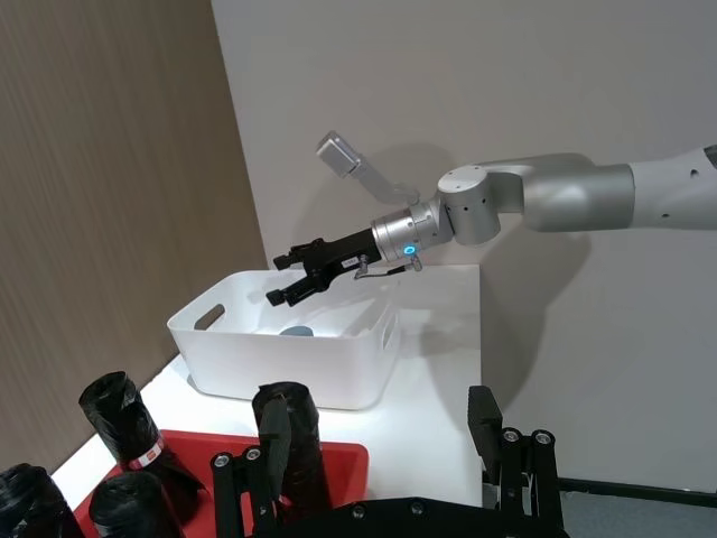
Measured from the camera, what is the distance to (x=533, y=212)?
47.3 centimetres

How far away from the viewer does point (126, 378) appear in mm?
390

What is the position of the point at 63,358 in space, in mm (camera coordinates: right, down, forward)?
(-366, 117, 538)

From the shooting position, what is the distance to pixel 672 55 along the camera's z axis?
0.730m

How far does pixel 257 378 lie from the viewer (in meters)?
0.576

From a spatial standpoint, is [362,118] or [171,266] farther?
[362,118]

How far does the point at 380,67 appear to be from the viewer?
32.86 inches

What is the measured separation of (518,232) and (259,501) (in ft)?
2.811

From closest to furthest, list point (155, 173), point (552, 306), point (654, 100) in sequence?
point (155, 173) < point (654, 100) < point (552, 306)

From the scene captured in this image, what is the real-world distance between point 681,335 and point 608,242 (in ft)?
0.890

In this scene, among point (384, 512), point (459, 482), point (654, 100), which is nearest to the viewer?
point (384, 512)

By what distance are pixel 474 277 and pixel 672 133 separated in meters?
0.432

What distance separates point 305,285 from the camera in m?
0.530

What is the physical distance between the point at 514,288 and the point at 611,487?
64.6 cm

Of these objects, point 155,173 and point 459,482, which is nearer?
point 459,482

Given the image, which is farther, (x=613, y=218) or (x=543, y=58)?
(x=543, y=58)

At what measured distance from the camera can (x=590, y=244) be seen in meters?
0.890

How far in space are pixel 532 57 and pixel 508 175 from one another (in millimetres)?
414

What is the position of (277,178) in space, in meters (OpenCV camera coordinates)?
(-0.183, -0.185, 0.967)

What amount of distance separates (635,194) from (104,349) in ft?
2.191

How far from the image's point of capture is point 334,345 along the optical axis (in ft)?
1.703

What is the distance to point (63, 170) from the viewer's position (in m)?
0.545

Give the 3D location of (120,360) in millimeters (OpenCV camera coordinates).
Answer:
(-342, 138, 624)
